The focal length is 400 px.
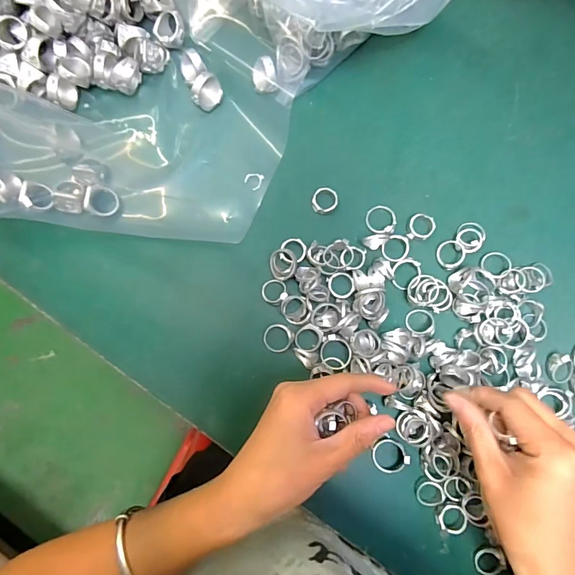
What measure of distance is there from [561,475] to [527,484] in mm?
18

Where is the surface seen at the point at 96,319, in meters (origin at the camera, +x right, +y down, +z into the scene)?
(-0.156, 0.026, 0.331)

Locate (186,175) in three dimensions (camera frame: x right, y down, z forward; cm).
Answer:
(-8.6, -9.6, 34.8)

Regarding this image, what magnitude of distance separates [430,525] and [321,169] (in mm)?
305

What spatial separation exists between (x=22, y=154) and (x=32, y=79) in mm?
60

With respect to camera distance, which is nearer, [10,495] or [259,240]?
[259,240]

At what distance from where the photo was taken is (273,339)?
0.332 meters

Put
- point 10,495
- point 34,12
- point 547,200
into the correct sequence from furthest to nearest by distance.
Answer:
1. point 10,495
2. point 547,200
3. point 34,12

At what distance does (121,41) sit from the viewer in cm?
33.9

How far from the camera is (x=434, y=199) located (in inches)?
14.12

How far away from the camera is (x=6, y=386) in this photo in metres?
0.995

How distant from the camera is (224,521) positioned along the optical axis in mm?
240

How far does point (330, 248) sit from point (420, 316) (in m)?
0.096

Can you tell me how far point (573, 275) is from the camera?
35.5 centimetres

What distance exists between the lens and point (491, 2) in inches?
15.21

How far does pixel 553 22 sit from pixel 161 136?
0.386 metres

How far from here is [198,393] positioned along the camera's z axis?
0.329 meters

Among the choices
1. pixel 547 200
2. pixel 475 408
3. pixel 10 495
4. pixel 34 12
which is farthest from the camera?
pixel 10 495

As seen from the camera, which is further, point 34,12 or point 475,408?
point 34,12

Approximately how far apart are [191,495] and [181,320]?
0.429ft

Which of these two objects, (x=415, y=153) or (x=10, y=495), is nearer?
(x=415, y=153)

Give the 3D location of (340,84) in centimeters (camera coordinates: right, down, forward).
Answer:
(4.7, -18.1, 36.1)

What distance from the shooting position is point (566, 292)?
1.159ft
